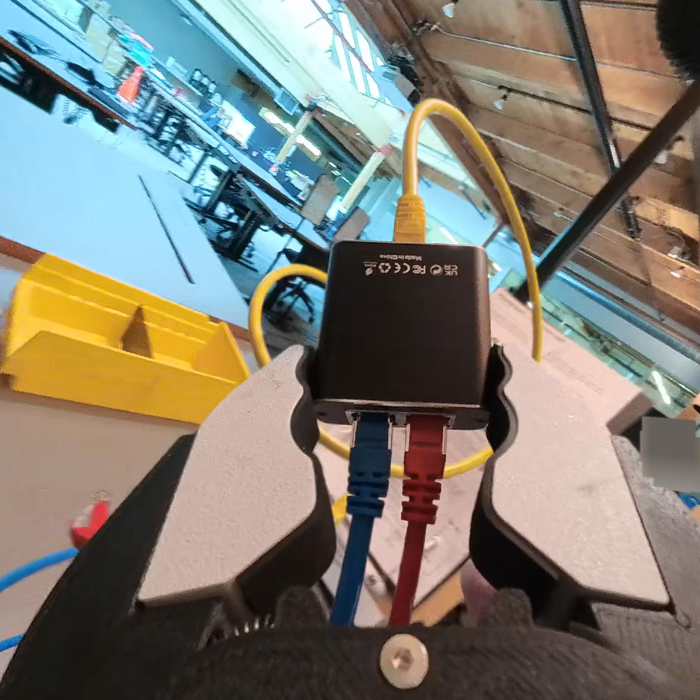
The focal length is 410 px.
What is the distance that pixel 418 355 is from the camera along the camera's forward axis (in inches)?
4.61

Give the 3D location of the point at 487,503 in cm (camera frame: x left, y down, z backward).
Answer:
(-2.6, 2.8, -7.0)

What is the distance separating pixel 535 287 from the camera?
0.204 metres

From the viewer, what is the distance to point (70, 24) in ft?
17.644

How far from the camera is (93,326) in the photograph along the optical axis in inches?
29.26

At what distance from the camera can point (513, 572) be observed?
6.4 centimetres

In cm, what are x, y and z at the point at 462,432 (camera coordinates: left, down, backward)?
(-16.5, 12.1, -55.5)

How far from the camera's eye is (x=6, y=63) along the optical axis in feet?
8.601

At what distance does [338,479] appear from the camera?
1.845 ft

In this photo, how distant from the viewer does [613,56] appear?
325.3 cm

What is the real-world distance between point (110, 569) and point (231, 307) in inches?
45.06

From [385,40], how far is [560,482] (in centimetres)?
640.9
